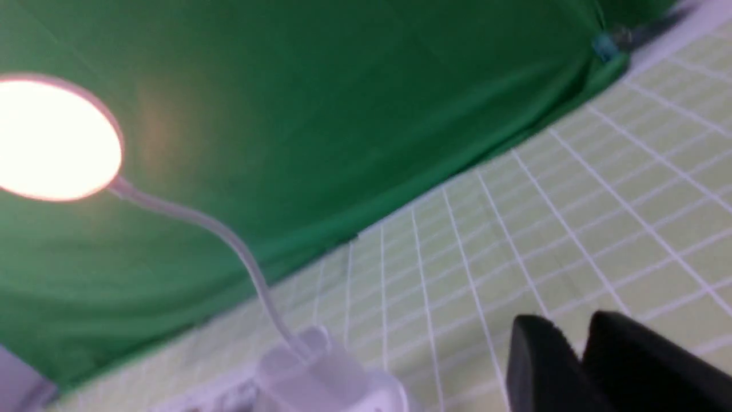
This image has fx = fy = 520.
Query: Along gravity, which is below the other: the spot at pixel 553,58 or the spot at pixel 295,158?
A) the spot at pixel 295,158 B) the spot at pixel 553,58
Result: B
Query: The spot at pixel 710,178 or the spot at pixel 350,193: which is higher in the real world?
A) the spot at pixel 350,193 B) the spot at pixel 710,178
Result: A
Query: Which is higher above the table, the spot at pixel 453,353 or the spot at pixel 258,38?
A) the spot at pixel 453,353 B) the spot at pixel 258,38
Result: B
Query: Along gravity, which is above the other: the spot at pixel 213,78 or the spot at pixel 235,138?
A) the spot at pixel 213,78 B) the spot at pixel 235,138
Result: A
